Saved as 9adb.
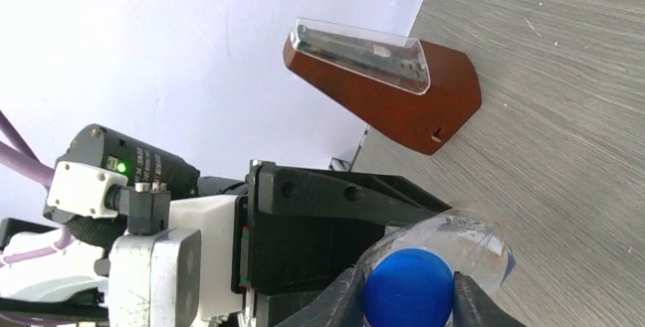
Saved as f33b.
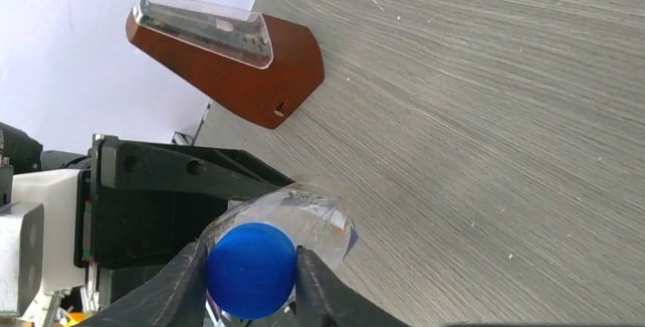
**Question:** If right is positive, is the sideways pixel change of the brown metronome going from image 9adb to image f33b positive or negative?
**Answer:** negative

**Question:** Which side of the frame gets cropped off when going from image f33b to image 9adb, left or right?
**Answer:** right

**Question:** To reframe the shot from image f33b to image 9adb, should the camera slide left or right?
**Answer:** left

